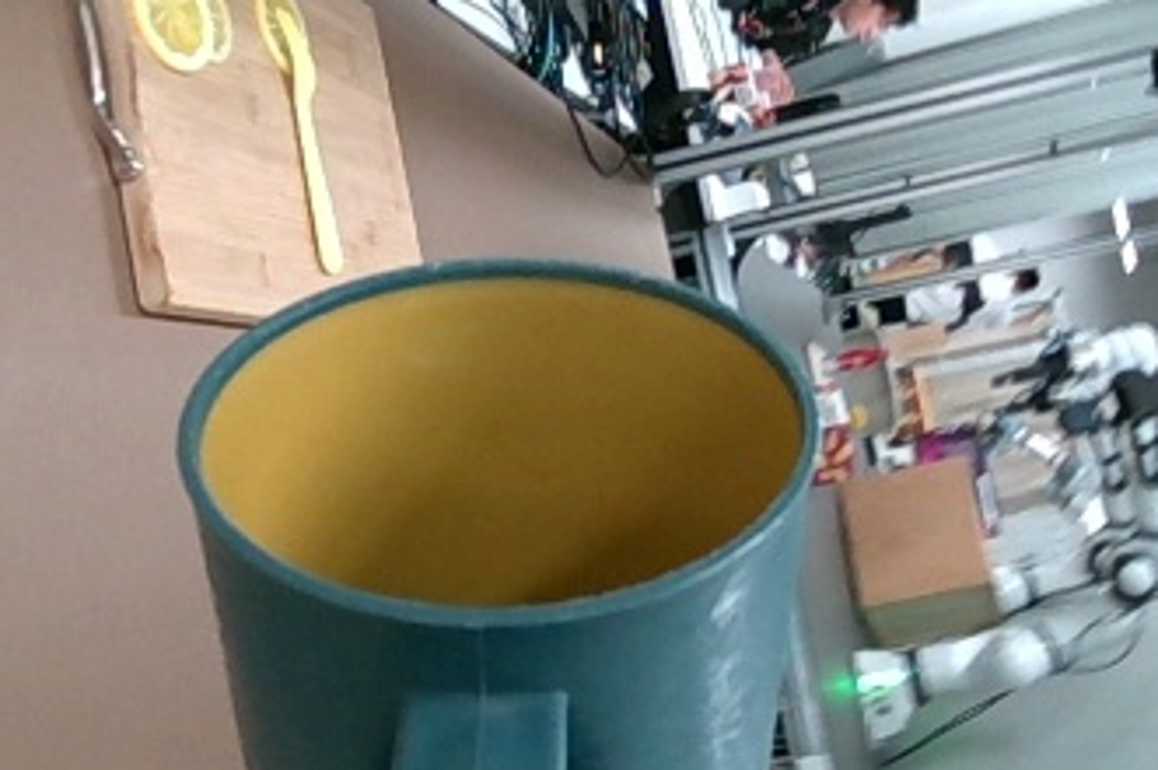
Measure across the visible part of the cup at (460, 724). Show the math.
True size ≈ 6.6 cm
Opposite edges: (248, 769), (786, 657)
Apparent size = √((786 - 248)² + (769 - 657)²) = 550 px
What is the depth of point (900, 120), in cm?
182.4
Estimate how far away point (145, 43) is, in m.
0.653
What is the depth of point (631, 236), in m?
1.704
